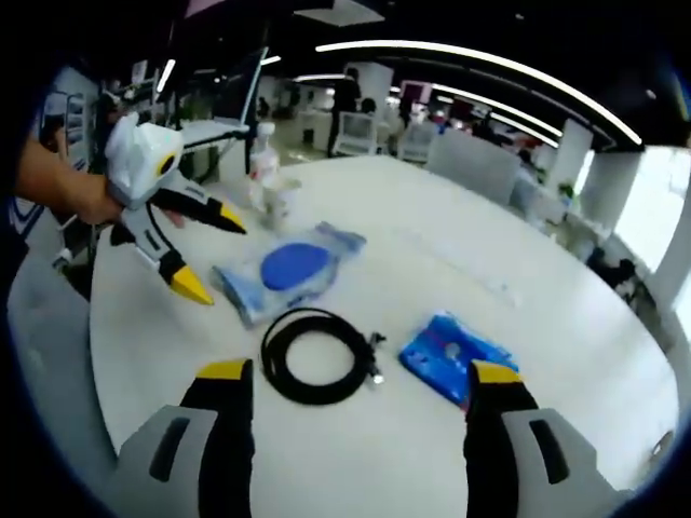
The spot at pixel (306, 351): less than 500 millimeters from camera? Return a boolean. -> true
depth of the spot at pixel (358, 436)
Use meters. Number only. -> 0.164
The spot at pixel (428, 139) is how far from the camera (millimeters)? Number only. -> 2502
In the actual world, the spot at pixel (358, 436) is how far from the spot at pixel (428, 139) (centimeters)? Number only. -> 304.0
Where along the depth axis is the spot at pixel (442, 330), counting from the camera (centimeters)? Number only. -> 23.5
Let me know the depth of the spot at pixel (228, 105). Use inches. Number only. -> 20.4
